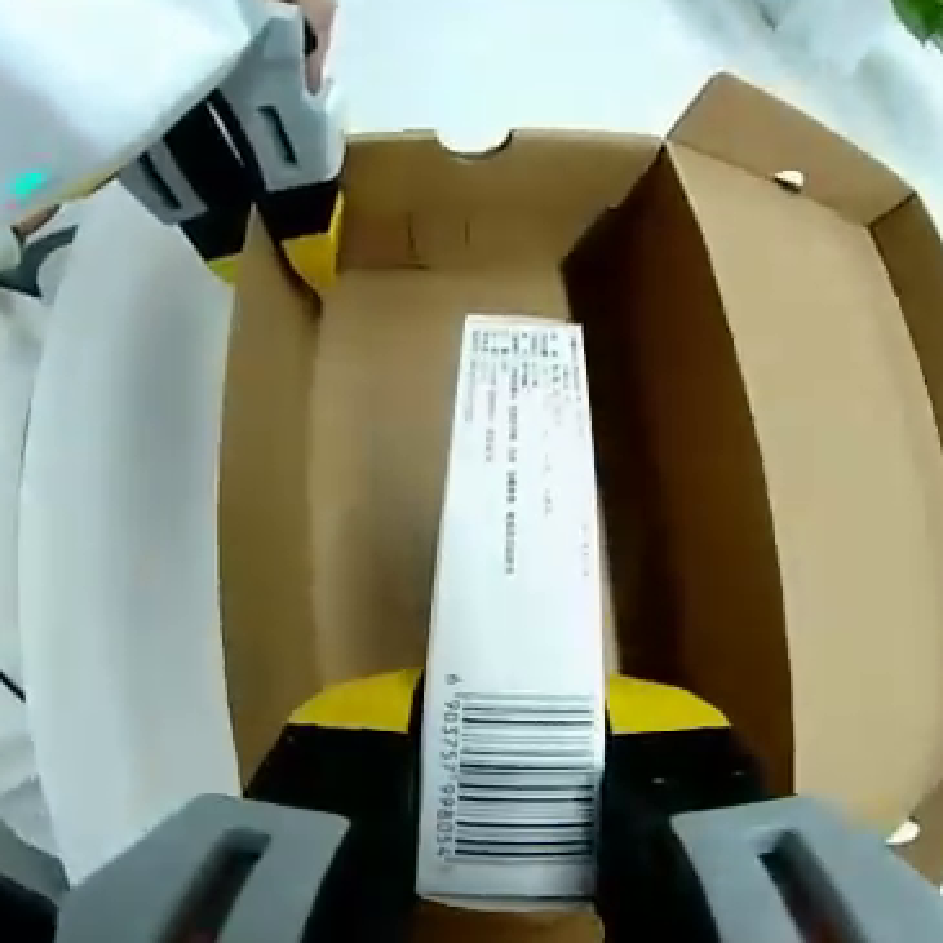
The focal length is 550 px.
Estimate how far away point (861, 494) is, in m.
0.16
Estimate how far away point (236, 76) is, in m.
0.12
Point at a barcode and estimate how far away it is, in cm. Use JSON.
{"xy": [528, 776], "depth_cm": 6.9}
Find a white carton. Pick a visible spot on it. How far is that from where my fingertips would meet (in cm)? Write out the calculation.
Where the fingertips would meet: pixel (533, 653), depth ≈ 12.8 cm
White carton: pixel (515, 673), depth ≈ 7.7 cm
Forward = object depth − fingertip depth = 7.7 − 12.8 = -5.1 cm
Right of the fingertips ≈ -0.7 cm
Down from the fingertips ≈ -1.9 cm
Total distance = √(forward² + right² + down²) = √((-5.1)² + (-0.7)² + (-1.9)²) = 5.5 cm
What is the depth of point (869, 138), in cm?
37.4
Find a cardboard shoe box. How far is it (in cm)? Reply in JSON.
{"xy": [815, 564], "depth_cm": 14.5}
